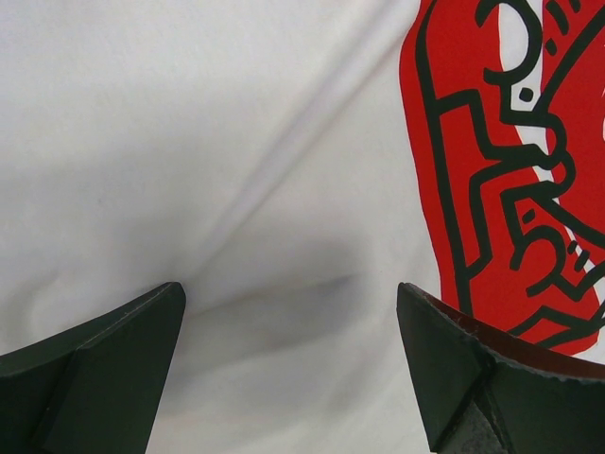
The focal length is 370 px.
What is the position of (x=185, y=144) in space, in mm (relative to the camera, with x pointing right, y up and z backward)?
(-47, 33, -142)

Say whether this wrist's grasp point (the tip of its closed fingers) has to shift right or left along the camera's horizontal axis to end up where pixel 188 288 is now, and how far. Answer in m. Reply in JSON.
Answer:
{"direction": "left", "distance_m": 0.042}

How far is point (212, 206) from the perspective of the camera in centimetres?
14.9

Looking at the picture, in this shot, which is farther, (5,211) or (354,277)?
(354,277)

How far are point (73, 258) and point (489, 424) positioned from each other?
5.68 inches

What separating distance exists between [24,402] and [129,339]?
0.038m

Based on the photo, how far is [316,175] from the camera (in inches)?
6.27

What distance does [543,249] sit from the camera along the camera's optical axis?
0.204m

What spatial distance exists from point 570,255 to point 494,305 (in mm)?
56

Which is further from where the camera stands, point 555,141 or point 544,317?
point 544,317

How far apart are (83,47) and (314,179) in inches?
3.79

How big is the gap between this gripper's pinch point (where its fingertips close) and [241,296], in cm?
2.5

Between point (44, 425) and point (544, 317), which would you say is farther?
point (544, 317)

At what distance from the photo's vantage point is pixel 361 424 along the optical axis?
192 mm

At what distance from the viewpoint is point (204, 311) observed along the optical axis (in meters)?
0.157

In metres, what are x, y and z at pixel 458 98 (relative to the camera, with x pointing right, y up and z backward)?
(0.070, 0.061, -0.171)

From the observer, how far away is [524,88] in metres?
0.180

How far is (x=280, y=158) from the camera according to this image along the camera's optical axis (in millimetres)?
153

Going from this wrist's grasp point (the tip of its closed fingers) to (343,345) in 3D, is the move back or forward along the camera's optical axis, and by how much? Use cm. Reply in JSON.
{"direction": "forward", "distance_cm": 3.1}

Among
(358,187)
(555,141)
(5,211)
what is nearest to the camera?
(5,211)

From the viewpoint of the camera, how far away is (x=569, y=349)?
0.225 meters

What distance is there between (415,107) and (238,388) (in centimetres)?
15.1

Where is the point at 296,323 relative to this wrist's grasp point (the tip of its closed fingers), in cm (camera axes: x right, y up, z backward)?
(0.2, -1.9, -2.2)

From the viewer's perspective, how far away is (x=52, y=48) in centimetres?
12.4

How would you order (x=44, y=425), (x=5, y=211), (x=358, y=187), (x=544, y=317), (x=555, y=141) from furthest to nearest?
1. (x=544, y=317)
2. (x=555, y=141)
3. (x=358, y=187)
4. (x=5, y=211)
5. (x=44, y=425)

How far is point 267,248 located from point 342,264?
0.036 m

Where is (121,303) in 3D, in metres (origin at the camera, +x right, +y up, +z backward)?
(-0.075, -0.029, -0.146)
